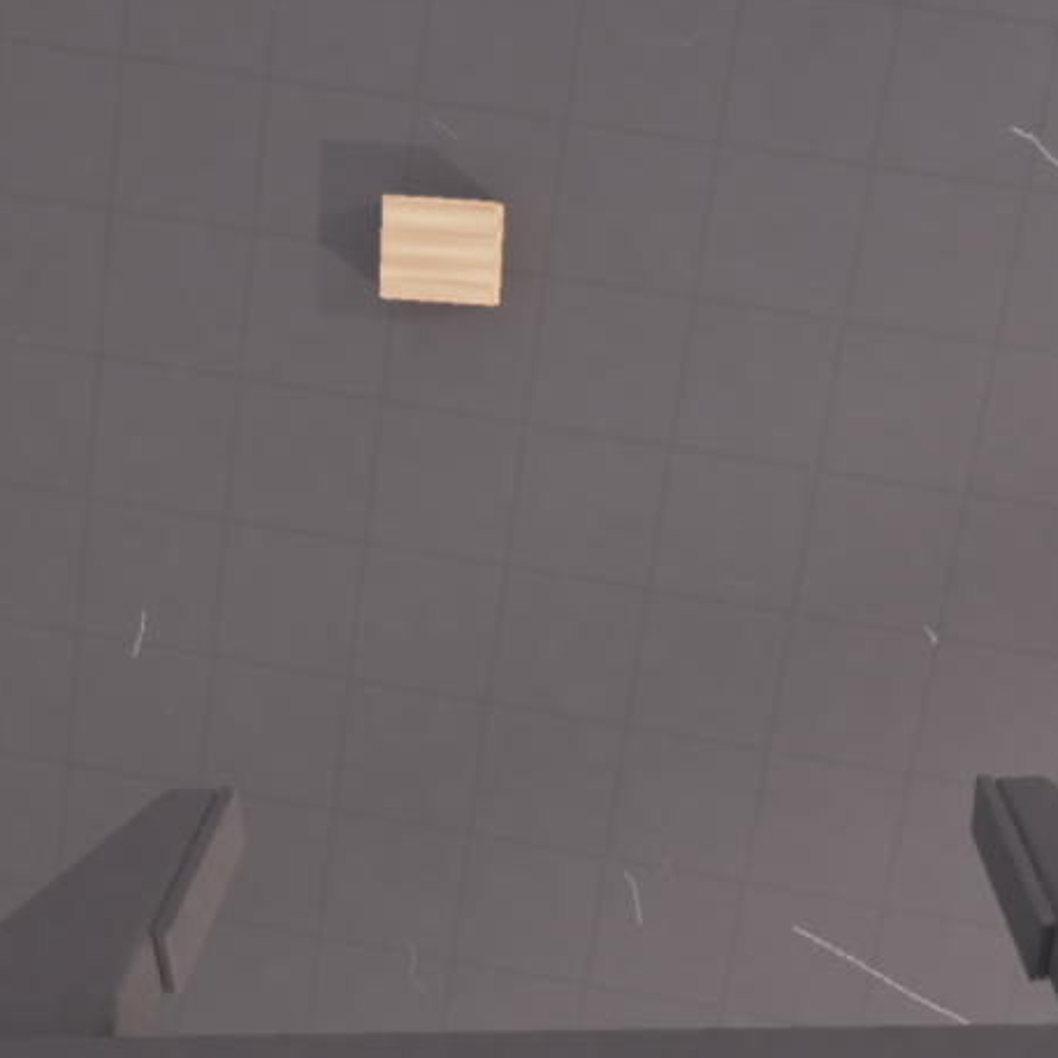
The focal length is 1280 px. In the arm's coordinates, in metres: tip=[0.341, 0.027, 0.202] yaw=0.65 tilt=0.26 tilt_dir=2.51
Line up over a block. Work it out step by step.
Block: pixel (441, 249)
Spot straight below the gripper: (683, 474)
Offset right in the picture ≈ -0.069 m
Offset up in the picture ≈ 0.068 m
Picture right, in the arm's axes = (cos(yaw), sin(yaw)) = (cos(0.65), sin(0.65)) = (0.796, 0.605)
Picture up, in the arm's axes = (-sin(yaw), cos(yaw)) = (-0.605, 0.796)
Move = offset right · picture right + offset up · picture up = -0.069 · (0.796, 0.605) + 0.068 · (-0.605, 0.796) = (-0.096, 0.012) m
Goal = tip + move = (0.341, 0.027) + (-0.096, 0.012) = (0.245, 0.039) m
Distance to move = √((-0.096)² + 0.012²) = 0.097 m
Already lined up (within 0.02 m)? 0.097 ≥ 0.02, so no
